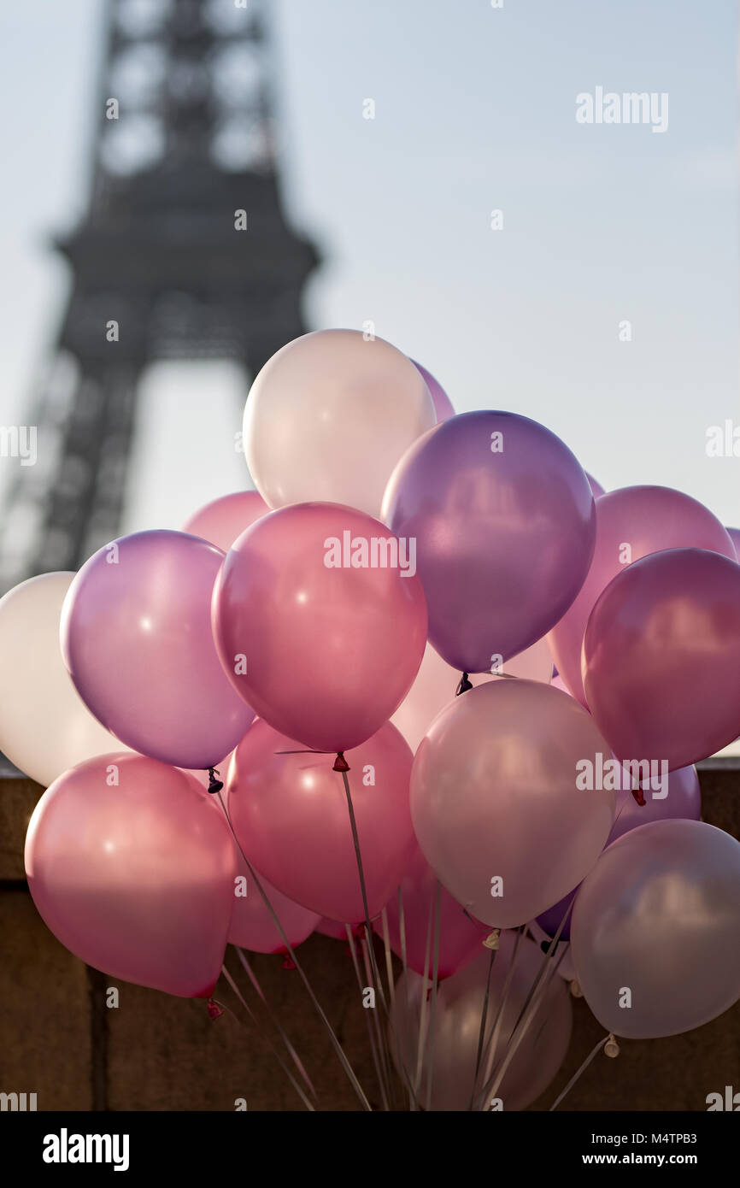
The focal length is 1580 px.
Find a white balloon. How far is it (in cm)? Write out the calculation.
Pixel: (334, 418)
Endpoints: (255, 483), (408, 359)
Size in pixels = sqrt((408 - 255)^2 + (483 - 359)^2) = 197 px
Actual size: about 23.0 cm
Depth = focal length * actual size / size in pixels = 1580 * 23.0 / 197 = 184.5 cm
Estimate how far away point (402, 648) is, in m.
1.62
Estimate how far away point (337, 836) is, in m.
1.71
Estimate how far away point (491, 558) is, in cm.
163.4
